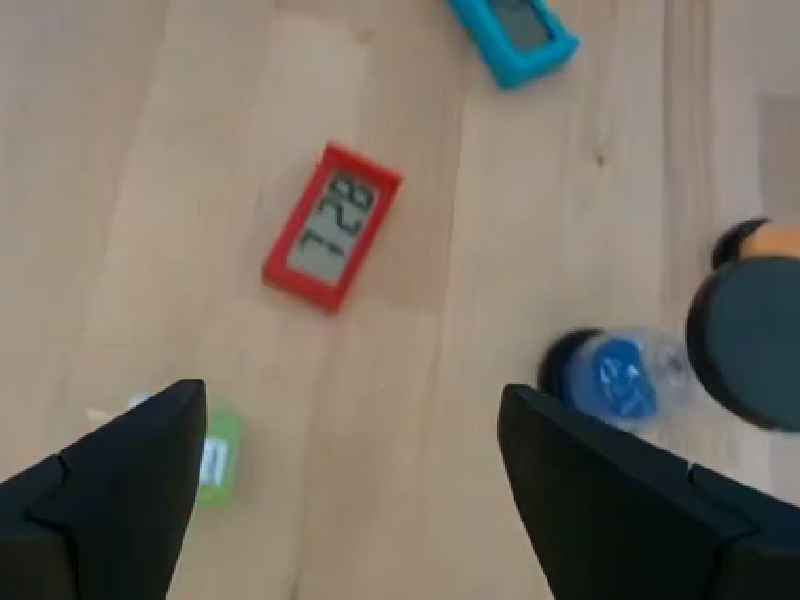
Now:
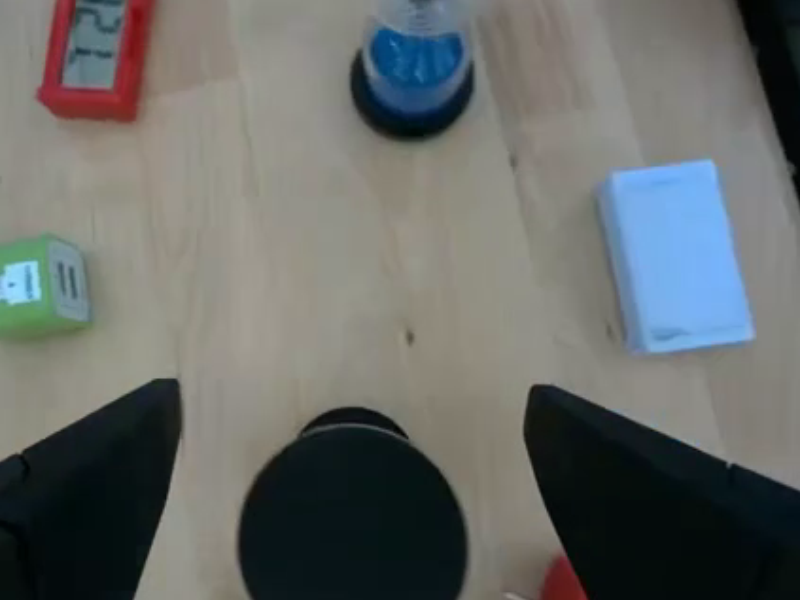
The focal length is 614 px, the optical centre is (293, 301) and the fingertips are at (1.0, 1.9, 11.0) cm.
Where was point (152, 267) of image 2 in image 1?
[305, 463]
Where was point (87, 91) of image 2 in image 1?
[309, 278]
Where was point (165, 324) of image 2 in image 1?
[298, 520]
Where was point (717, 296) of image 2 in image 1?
out of view
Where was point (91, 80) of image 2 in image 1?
[315, 268]
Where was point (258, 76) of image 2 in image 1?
[460, 317]
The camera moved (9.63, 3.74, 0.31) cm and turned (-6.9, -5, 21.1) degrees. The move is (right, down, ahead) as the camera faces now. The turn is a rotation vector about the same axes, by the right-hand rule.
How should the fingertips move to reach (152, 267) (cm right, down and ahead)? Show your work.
Match in image 1: (305, 463)
Lens distortion: small
Corrected for the turn = (305, 463) rotated by (6.9, 5, -21.1) degrees = (400, 364)
Parallax in x = 400 − 152 = 248 px
Pixels from centre = 400 − 293 = 107 px
Depth = (focal length × move right − pixels from centre × move ahead) / parallax = (614 × 9.63 − 107 × 0.31) / 248 = (5912.82 − 33.17) / 248 = 5879.65 / 248 = 23.7 cm
Right of the camera = (x − centre x) × depth / focal length = (152 − 293) × 23.7 / 614 = -5.4 cm
Down from the camera = (y − centre y) × depth / focal length = (267 − 301) × 23.7 / 614 = -1.3 cm
From the fingertips = (right, down, depth) − fingertips = (-5.4, -1.3, 23.7) − (1.0, 1.9, 11.0) = (-6.4, -3.2, 12.7) cm
Between the fingers? no
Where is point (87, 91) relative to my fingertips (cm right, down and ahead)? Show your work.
Match in image 1: (309, 278)
Lens distortion: small
Corrected for the turn = (309, 278) rotated by (6.9, 5, -21.1) degrees = (339, 190)
Parallax in x = 339 − 87 = 252 px
Pixels from centre = 339 − 293 = 46 px
Depth = (focal length × move right − pixels from centre × move ahead) / parallax = (614 × 9.63 − 46 × 0.31) / 252 = (5912.82 − 14.26) / 252 = 5898.56 / 252 = 23.4 cm
Right of the camera = (x − centre x) × depth / focal length = (87 − 293) × 23.4 / 614 = -7.9 cm
Down from the camera = (y − centre y) × depth / focal length = (91 − 301) × 23.4 / 614 = -8.0 cm
From the fingertips = (right, down, depth) − fingertips = (-7.9, -8.0, 23.4) − (1.0, 1.9, 11.0) = (-8.9, -9.9, 12.4) cm
Between the fingers? no
